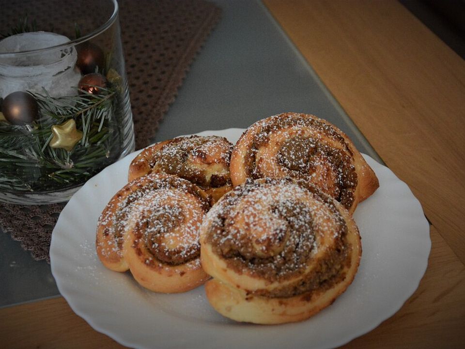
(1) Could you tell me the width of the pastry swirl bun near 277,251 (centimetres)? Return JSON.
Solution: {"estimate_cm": 9.3}
